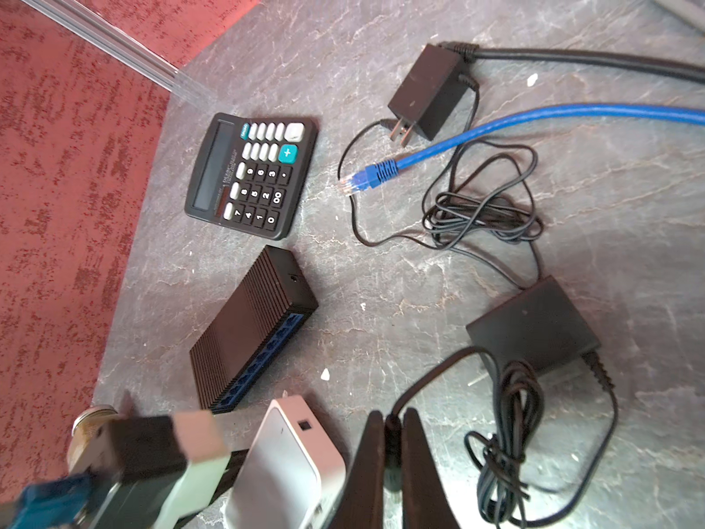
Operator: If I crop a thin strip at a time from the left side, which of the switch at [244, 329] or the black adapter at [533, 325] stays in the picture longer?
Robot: The black adapter.
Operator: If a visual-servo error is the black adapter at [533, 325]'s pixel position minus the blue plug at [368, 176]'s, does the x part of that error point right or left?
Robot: Right.
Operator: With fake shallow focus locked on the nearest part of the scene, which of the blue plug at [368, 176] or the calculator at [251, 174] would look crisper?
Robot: The blue plug.
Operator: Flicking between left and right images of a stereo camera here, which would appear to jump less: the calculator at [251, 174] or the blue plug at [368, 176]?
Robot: The calculator.
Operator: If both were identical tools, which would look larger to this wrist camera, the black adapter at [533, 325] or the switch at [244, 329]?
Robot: The black adapter.
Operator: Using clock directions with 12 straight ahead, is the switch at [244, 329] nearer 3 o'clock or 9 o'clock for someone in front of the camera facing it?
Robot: 3 o'clock.
